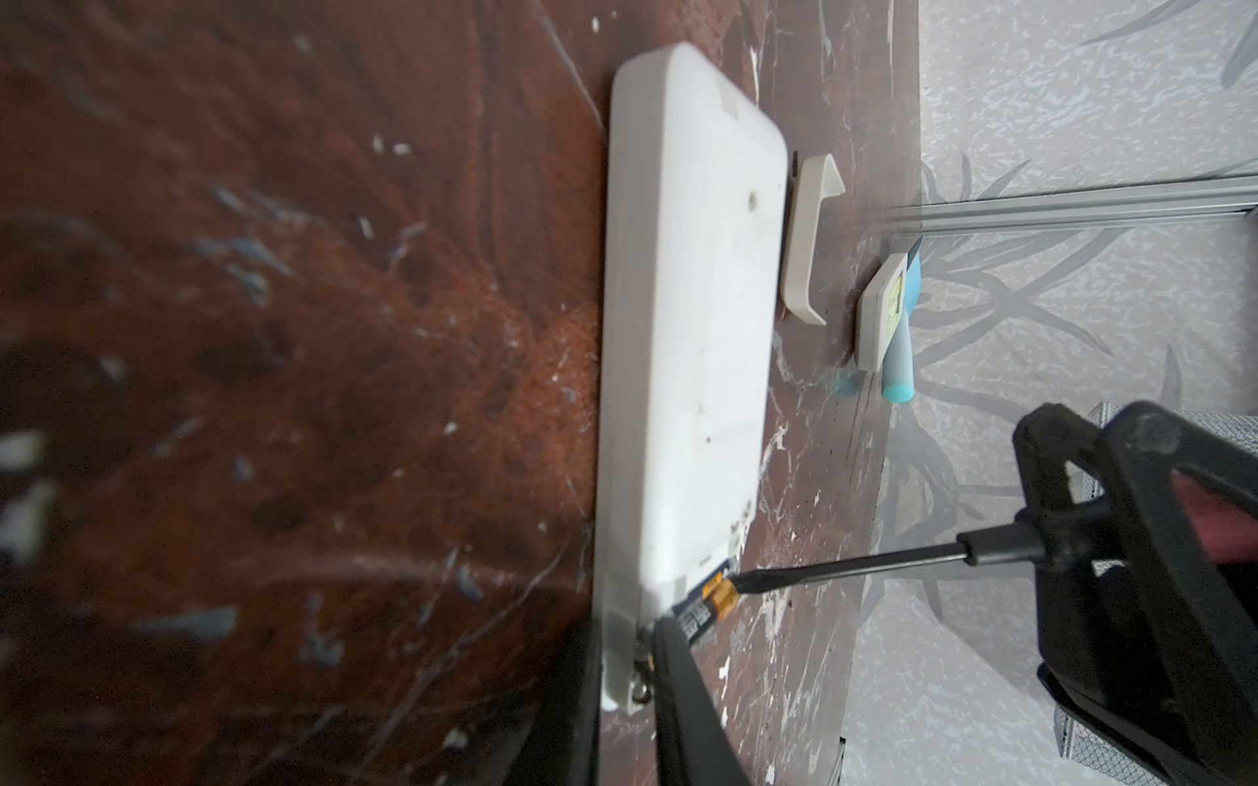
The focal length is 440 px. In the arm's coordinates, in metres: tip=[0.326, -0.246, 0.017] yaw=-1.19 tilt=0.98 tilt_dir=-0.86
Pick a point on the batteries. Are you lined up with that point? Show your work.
Batteries: pixel (709, 606)
Going straight down, the gripper lands at: (623, 646)
Offset right in the picture ≈ 0.024 m
Offset up in the picture ≈ -0.002 m
Picture right, in the arm's axes = (cos(yaw), sin(yaw)) = (cos(-1.19), sin(-1.19)) = (0.372, -0.928)
Picture up, in the arm's axes = (-sin(yaw), cos(yaw)) = (0.928, 0.372)
Move = offset right × picture right + offset up × picture up = 0.024 × (0.372, -0.928) + (-0.002) × (0.928, 0.372) = (0.007, -0.023) m
Target = tip + move = (0.326, -0.246) + (0.007, -0.023) = (0.333, -0.269) m
Distance to move = √(0.007² + (-0.023)²) = 0.024 m
Lined up (within 0.02 m)? 0.024 ≥ 0.02, so no
